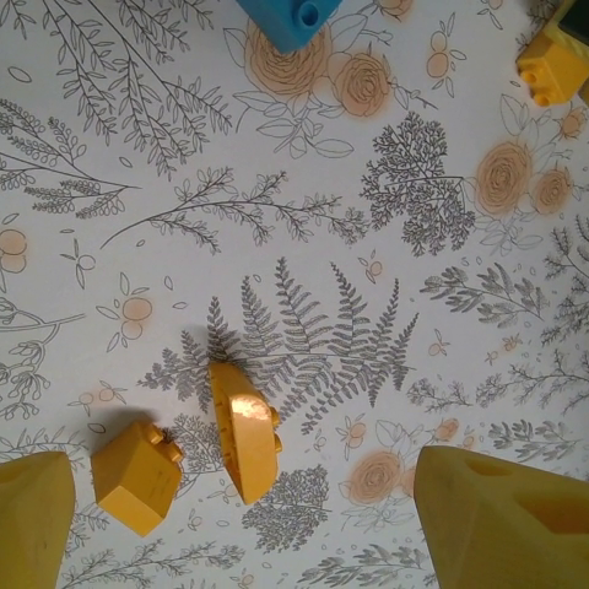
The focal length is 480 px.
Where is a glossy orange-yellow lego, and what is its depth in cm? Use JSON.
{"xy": [250, 444], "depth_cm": 21.9}
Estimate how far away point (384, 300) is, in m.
0.261
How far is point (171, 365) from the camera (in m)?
0.228
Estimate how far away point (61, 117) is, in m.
0.180
